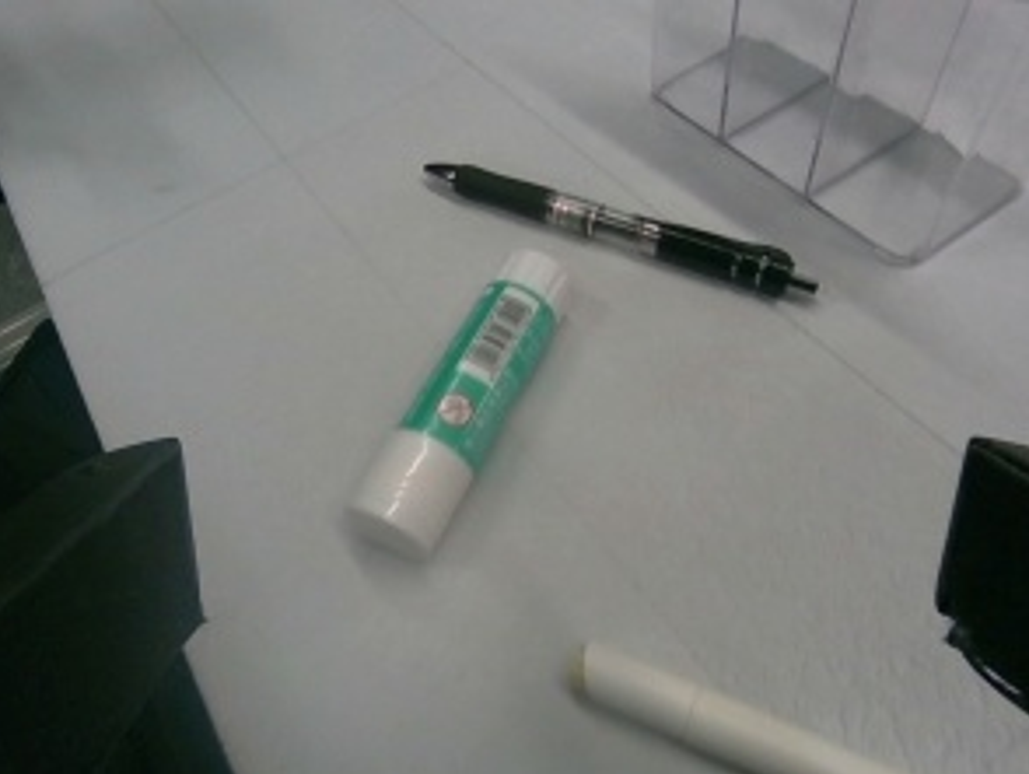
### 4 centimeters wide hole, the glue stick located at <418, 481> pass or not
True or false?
true

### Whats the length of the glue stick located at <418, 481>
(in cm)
approx. 9.8 centimeters

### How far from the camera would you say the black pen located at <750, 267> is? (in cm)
approx. 23.7 centimeters

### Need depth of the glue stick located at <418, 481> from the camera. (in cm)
approx. 19.5 centimeters

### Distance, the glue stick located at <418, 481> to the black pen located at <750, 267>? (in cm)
approx. 12.5 centimeters

